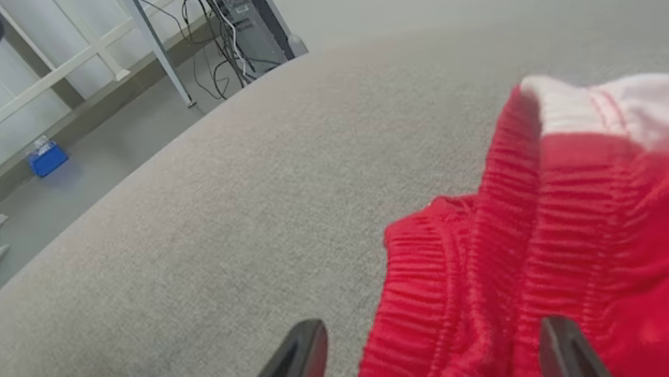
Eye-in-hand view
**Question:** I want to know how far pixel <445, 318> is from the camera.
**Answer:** 10.7 centimetres

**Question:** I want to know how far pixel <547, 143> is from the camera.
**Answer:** 10.3 centimetres

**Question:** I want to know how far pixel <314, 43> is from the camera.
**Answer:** 111.1 centimetres

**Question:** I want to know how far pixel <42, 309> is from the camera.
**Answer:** 34.8 centimetres

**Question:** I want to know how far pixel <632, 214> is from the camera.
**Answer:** 9.8 centimetres

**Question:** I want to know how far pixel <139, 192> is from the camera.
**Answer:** 42.9 centimetres

